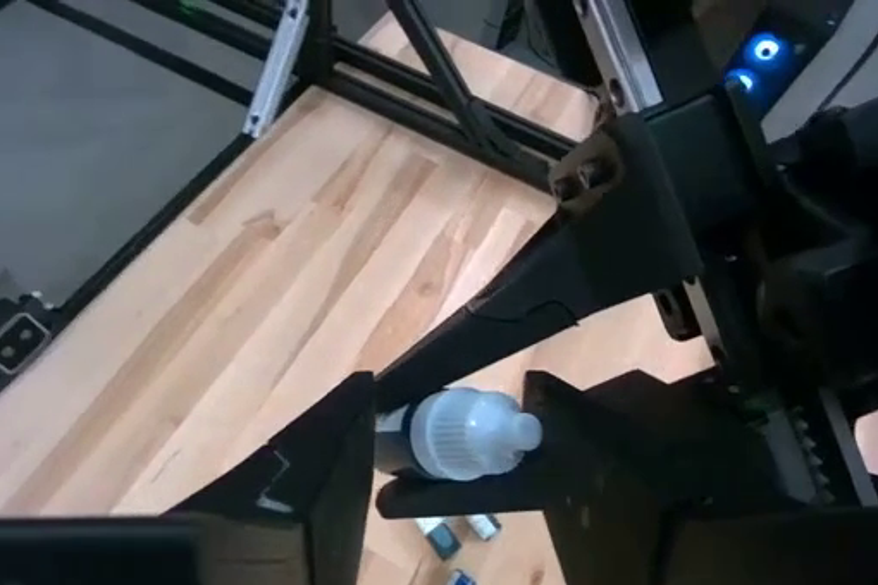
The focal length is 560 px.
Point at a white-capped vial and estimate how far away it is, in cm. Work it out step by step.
Location: (451, 436)
Edge pixels: (458, 387), (458, 480)
Apparent size = 480 - 387 = 93 px
Actual size ≈ 1.8 cm
Depth = focal length × actual size / apparent size = 560 × 1.8 / 93 = 10.8 cm
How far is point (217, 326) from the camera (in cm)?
50.5
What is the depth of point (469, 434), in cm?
10.3
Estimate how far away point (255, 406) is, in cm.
47.3
